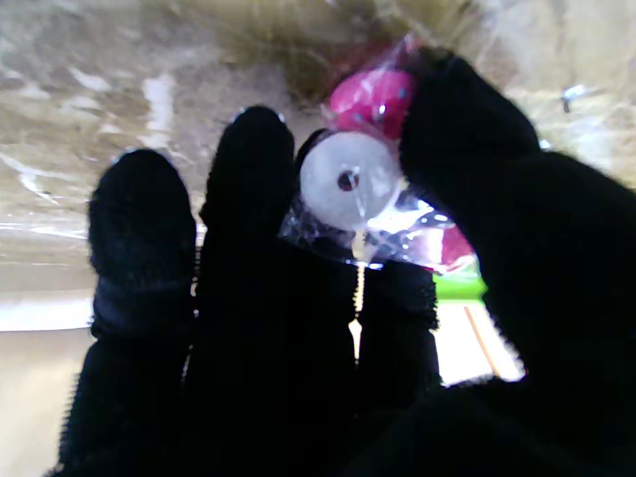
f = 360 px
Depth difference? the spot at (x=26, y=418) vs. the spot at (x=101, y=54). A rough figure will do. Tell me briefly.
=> Roughly 34 cm.
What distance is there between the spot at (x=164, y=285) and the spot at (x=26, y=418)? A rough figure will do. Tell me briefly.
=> ~52 cm
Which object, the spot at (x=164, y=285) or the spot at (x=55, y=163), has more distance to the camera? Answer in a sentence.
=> The spot at (x=55, y=163) lies farther out.
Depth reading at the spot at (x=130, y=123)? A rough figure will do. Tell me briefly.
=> About 9 cm.
